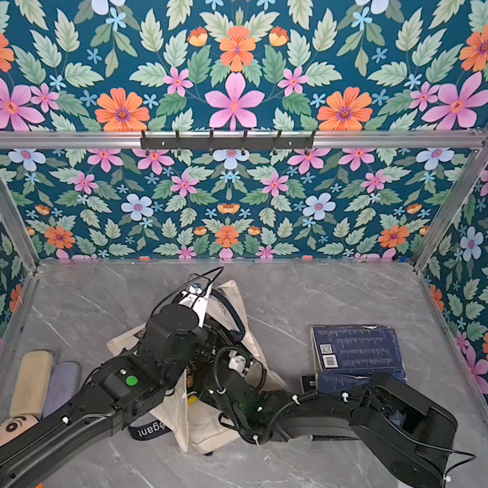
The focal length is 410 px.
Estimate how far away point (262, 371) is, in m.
0.83
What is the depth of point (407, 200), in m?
1.10
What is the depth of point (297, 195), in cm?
109.2
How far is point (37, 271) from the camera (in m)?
1.24
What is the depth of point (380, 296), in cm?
114.7
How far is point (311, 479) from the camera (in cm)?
83.5
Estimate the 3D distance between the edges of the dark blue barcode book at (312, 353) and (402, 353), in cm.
21.9
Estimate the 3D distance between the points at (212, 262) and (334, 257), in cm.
38.3
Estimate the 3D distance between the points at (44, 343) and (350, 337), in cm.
77.3
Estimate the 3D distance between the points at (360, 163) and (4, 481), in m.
0.99
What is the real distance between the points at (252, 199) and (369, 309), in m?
0.44
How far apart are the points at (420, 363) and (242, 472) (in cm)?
52.4
